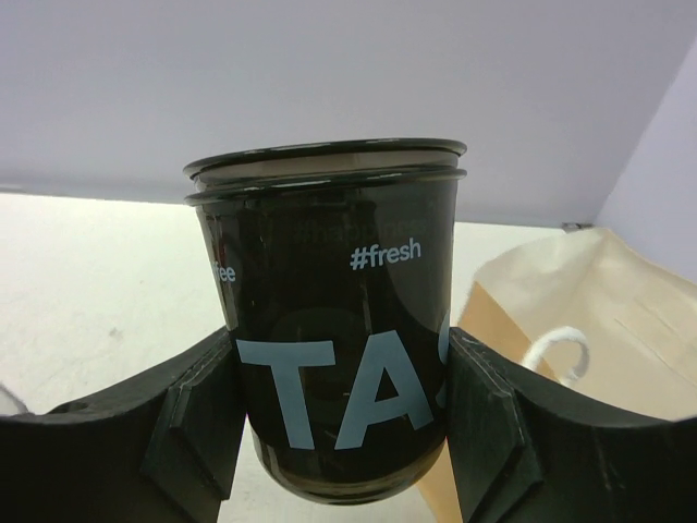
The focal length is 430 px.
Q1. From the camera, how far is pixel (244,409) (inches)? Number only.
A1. 5.2

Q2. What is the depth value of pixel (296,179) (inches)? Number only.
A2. 3.5

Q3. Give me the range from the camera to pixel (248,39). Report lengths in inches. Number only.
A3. 21.6

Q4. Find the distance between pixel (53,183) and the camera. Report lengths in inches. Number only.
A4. 28.9

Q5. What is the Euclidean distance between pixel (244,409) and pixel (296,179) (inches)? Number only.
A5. 3.1

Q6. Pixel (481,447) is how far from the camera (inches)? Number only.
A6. 3.8

